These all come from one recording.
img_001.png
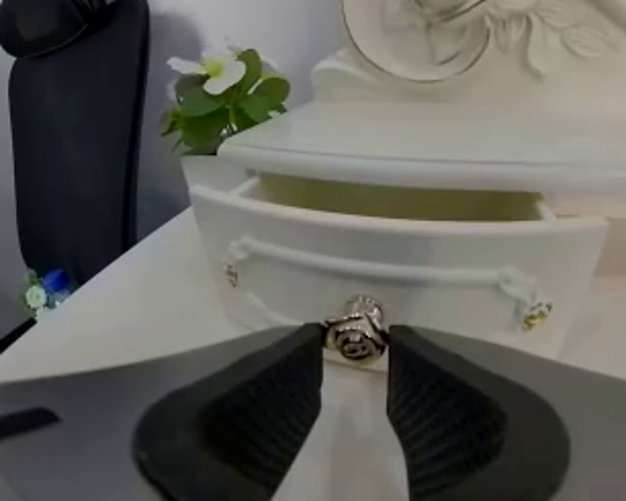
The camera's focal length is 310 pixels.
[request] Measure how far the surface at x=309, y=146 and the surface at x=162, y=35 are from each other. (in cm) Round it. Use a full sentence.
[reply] From the surface at x=309, y=146 to the surface at x=162, y=35 it is 42 cm.
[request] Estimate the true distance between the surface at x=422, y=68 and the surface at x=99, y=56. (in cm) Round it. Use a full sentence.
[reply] From the surface at x=422, y=68 to the surface at x=99, y=56 it is 43 cm.
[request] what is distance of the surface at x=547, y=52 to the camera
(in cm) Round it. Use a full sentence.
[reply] From where the picture was taken, the surface at x=547, y=52 is about 16 cm away.
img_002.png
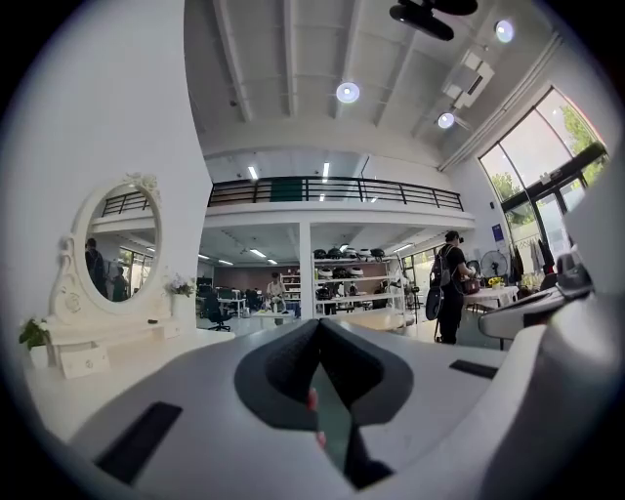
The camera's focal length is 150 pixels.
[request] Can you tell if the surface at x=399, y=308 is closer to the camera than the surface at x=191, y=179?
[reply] no
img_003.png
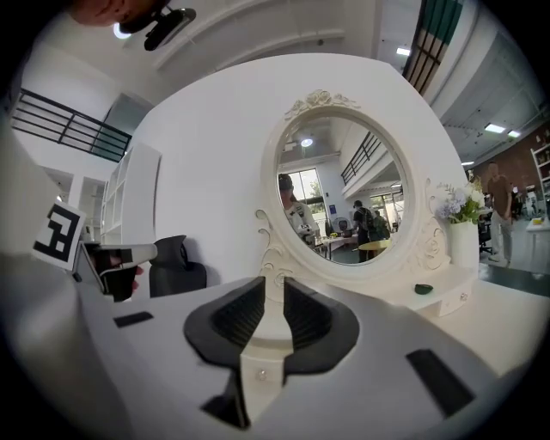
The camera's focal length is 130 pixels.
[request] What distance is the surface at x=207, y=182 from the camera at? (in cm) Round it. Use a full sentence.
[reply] The picture puts the surface at x=207, y=182 at a depth of 62 cm.
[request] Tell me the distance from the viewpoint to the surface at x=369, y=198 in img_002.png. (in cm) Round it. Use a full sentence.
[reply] In camera coordinates, the surface at x=369, y=198 in img_002.png has a depth of 347 cm.
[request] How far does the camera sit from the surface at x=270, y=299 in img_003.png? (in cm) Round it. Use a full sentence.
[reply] The surface at x=270, y=299 in img_003.png lies at roughly 38 cm from the camera.
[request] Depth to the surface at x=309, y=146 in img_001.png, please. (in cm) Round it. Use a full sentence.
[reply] The surface at x=309, y=146 in img_001.png lies at roughly 15 cm from the camera.
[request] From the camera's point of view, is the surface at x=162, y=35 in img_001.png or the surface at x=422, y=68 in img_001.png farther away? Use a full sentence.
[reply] Comparing how far the surface at x=422, y=68 in img_001.png and the surface at x=162, y=35 in img_001.png are from the camera, the farther is the surface at x=162, y=35 in img_001.png.
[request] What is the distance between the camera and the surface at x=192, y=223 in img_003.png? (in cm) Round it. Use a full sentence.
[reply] The camera sees the surface at x=192, y=223 in img_003.png at a depth of 64 cm.
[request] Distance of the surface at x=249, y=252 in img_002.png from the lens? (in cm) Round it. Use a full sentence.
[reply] The surface at x=249, y=252 in img_002.png lies at roughly 503 cm from the camera.
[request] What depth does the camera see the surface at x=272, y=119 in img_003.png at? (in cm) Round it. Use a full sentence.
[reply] The z-distance from the camera to the surface at x=272, y=119 in img_003.png is 54 cm.
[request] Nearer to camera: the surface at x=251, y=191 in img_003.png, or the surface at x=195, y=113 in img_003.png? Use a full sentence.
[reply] Between the surface at x=195, y=113 in img_003.png and the surface at x=251, y=191 in img_003.png, the nearer to the camera turns out to be the surface at x=251, y=191 in img_003.png.
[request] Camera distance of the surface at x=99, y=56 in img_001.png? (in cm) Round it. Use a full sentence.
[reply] Measured from the camera, the surface at x=99, y=56 in img_001.png is 34 cm away.
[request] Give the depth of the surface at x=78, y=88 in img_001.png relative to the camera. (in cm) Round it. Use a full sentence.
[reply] The distance from the camera to the surface at x=78, y=88 in img_001.png comes out to 37 cm.
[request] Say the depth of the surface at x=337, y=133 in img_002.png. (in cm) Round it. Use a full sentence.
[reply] The camera is separated from the surface at x=337, y=133 in img_002.png by 371 cm.
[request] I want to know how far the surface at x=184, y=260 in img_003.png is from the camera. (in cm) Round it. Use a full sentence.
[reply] The estimated depth of the surface at x=184, y=260 in img_003.png from the camera is 49 cm.
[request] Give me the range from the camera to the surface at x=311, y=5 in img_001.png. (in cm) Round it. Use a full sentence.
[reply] Measured from the camera, the surface at x=311, y=5 in img_001.png is 27 cm away.
